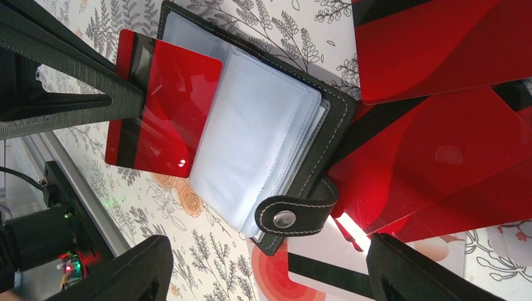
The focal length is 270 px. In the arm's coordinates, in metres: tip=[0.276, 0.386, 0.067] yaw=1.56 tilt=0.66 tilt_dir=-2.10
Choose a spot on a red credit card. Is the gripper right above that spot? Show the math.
Red credit card: pixel (152, 140)
Where the gripper would land: (309, 223)
Error right in the image ≈ -0.103 m
Error up in the image ≈ 0.033 m
Image right, in the arm's axes = (cos(yaw), sin(yaw)) = (cos(1.56), sin(1.56)) = (0.011, 1.000)
Image up, in the arm's axes = (-sin(yaw), cos(yaw)) = (-1.000, 0.011)
Move = error right × image right + error up × image up = -0.103 × (0.011, 1.000) + 0.033 × (-1.000, 0.011) = (-0.034, -0.103) m
New position = tip + move = (0.276, 0.386) + (-0.034, -0.103) = (0.242, 0.283) m
Distance to move = √((-0.034)² + (-0.103)²) = 0.108 m
Lined up (within 0.02 m)? 0.108 ≥ 0.02, so no
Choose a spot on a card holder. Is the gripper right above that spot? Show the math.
Card holder: pixel (290, 188)
Where the gripper would land: (309, 223)
Error right in the image ≈ -0.021 m
Error up in the image ≈ 0.008 m
Image right, in the arm's axes = (cos(yaw), sin(yaw)) = (cos(1.56), sin(1.56)) = (0.011, 1.000)
Image up, in the arm's axes = (-sin(yaw), cos(yaw)) = (-1.000, 0.011)
Move = error right × image right + error up × image up = -0.021 × (0.011, 1.000) + 0.008 × (-1.000, 0.011) = (-0.008, -0.021) m
New position = tip + move = (0.276, 0.386) + (-0.008, -0.021) = (0.268, 0.365) m
Distance to move = √((-0.008)² + (-0.021)²) = 0.022 m
Lined up (within 0.02 m)? 0.022 ≥ 0.02, so no
